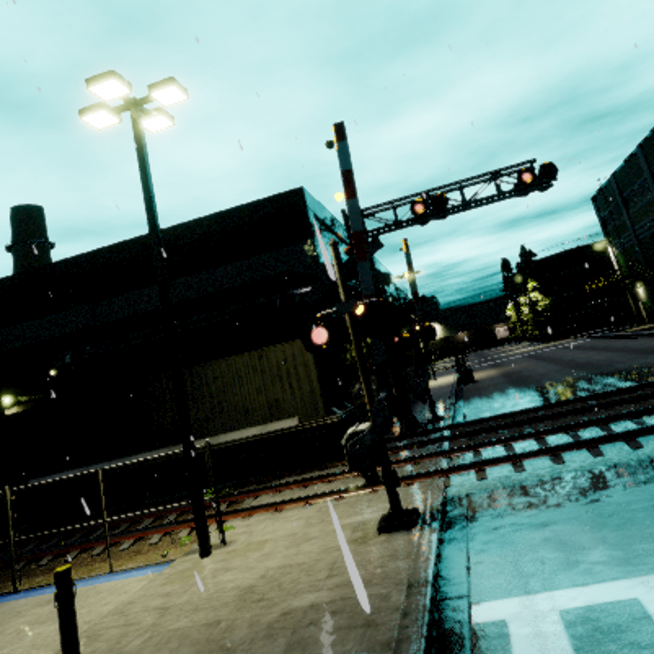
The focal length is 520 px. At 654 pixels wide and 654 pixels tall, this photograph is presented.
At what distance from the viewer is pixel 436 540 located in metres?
8.36

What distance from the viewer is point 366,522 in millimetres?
10324

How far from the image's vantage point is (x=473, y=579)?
743 cm

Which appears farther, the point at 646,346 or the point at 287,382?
the point at 646,346

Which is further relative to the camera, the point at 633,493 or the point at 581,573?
the point at 633,493

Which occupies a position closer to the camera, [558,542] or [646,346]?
[558,542]

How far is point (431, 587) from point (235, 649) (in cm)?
239

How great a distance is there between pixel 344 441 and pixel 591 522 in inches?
159

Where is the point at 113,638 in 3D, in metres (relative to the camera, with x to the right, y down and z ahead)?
(-2.91, 4.19, 8.11)

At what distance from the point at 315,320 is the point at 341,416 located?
800cm

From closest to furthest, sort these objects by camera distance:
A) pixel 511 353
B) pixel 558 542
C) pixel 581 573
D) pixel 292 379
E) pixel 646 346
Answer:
pixel 581 573 → pixel 558 542 → pixel 292 379 → pixel 646 346 → pixel 511 353

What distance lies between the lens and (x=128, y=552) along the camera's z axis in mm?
13476

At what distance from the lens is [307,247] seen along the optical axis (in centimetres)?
2233

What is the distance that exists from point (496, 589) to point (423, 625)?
1488 mm

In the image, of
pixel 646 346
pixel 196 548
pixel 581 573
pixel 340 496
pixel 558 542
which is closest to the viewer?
pixel 581 573

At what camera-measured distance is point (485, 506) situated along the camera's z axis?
10306mm

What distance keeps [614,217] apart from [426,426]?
43851 millimetres

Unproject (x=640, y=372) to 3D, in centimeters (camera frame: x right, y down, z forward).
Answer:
(1357, 185, 2244)

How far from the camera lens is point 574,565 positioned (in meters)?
7.04

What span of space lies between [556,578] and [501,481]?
174 inches

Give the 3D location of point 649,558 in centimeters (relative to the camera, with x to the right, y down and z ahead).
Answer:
(395, 276, 666)

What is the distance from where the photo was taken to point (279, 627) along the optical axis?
6.99m

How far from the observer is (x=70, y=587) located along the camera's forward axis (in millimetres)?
7436
